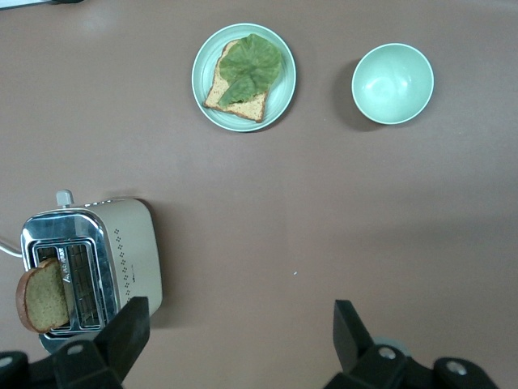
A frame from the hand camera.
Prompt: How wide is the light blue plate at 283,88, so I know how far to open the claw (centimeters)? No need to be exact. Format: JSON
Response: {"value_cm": 20}

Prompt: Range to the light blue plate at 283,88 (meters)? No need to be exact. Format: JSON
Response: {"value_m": 0.59}

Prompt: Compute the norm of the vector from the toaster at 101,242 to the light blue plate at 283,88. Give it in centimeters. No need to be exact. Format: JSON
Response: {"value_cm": 41}

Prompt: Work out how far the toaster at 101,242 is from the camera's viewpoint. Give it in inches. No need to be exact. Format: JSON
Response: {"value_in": 19}

